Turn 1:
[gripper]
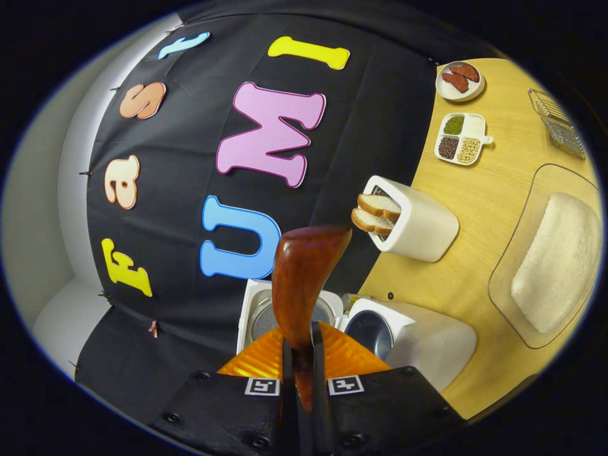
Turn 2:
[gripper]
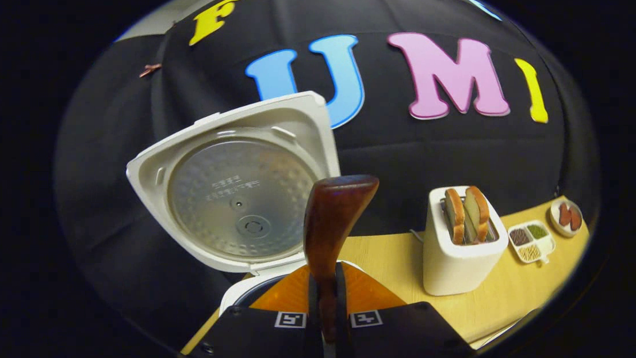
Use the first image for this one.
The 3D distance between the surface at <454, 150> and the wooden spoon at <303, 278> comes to 52.0 centimeters.
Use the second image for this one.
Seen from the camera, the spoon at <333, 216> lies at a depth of 7.8 centimeters.
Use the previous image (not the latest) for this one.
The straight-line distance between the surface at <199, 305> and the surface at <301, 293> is 76.5 centimeters.
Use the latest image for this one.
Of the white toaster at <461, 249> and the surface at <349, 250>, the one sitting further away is the surface at <349, 250>.
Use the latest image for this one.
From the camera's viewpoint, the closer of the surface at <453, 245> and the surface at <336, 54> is the surface at <453, 245>.
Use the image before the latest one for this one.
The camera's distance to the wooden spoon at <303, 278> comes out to 7.9 centimeters.
